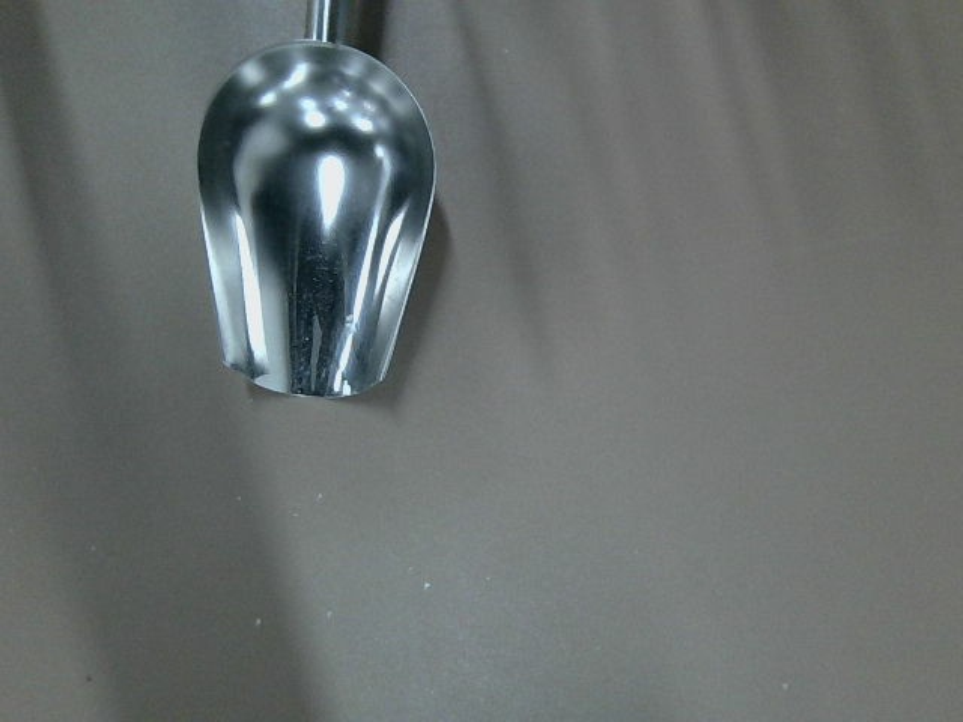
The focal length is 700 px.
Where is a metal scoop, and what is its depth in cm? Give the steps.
Pixel: (315, 239)
Opposite edges: (200, 199), (432, 199)
Size in the image = 432 - 200 = 232 px
True size ~ 9.3 cm
Depth = focal length * true size / size in the image = 700 * 9.3 / 232 = 28.1 cm
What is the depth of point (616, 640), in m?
0.334
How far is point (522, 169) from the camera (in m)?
0.330
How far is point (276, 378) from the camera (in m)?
0.301
